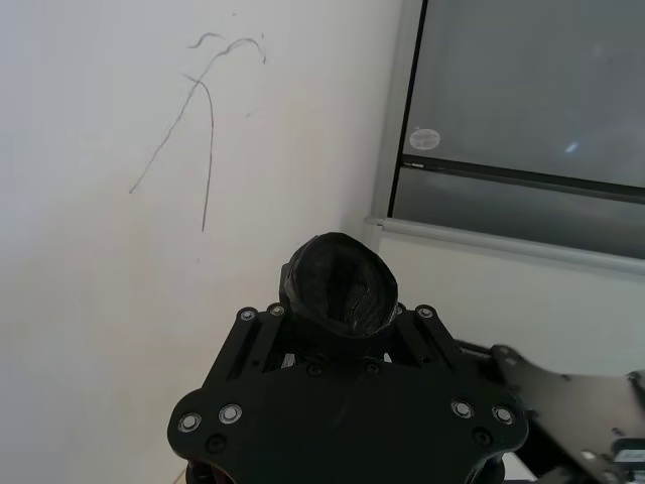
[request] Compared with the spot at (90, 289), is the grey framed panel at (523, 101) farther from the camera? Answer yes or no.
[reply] yes
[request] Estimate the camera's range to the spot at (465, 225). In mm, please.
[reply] 1173 mm
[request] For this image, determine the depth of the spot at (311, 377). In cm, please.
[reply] 11.0 cm
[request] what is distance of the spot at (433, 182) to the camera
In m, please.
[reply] 1.159 m
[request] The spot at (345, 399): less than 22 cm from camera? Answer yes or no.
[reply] yes
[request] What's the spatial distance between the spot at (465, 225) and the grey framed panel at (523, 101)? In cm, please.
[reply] 36.6 cm
